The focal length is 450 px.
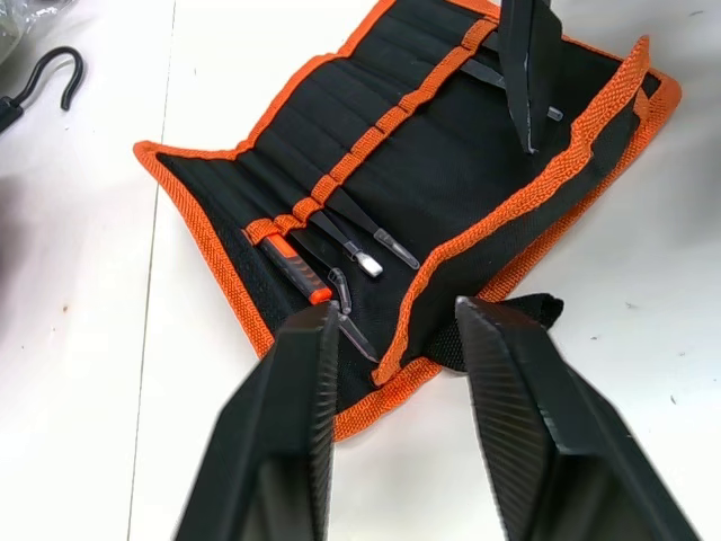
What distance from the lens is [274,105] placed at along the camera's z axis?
25.0 cm

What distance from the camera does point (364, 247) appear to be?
0.660 ft

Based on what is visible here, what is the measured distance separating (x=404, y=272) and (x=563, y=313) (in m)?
0.06

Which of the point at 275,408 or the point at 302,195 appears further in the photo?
the point at 302,195

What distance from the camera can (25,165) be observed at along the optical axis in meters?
0.33

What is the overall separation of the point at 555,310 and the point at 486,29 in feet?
0.49

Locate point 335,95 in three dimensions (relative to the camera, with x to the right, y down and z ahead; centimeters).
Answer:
(-1.4, -9.3, 23.7)

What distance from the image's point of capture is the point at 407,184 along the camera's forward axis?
0.20 meters

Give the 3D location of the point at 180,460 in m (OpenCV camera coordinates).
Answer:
(-0.079, 0.083, 0.192)

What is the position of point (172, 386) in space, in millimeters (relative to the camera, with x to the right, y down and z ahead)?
(-89, 55, 208)

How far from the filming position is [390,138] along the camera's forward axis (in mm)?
216

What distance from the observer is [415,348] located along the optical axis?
16.7cm

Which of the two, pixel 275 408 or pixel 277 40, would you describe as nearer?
pixel 275 408

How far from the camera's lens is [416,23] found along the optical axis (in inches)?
9.50

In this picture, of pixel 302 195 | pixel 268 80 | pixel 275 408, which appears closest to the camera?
pixel 275 408

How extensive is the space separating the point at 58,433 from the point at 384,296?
181 mm

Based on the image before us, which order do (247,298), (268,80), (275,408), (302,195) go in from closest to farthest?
(275,408) → (247,298) → (302,195) → (268,80)

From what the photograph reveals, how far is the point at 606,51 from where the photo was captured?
0.636 feet

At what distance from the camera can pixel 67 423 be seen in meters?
0.22

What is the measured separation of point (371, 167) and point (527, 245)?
85mm

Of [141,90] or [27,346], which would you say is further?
[141,90]

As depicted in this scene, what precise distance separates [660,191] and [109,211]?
0.947ft

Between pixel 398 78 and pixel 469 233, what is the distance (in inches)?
4.71
